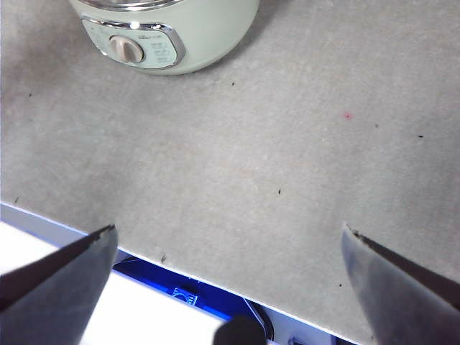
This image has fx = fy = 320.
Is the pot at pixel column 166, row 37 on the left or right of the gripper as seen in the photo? Left
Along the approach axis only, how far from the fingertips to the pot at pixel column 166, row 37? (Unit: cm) Around 27.5 centimeters
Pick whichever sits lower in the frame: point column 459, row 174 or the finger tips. The finger tips
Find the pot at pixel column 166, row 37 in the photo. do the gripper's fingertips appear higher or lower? Lower
